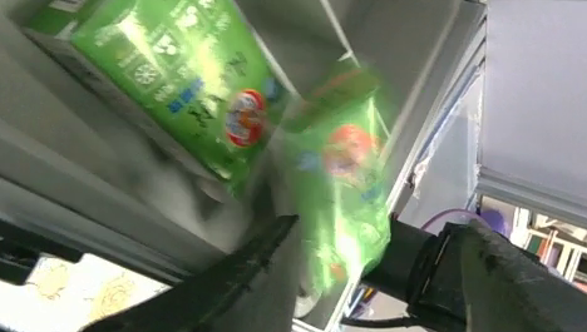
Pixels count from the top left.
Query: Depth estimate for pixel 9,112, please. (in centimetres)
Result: 11.5
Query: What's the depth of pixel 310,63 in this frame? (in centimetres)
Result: 17.0
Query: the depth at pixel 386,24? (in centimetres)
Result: 21.7
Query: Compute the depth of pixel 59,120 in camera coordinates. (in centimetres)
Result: 12.4
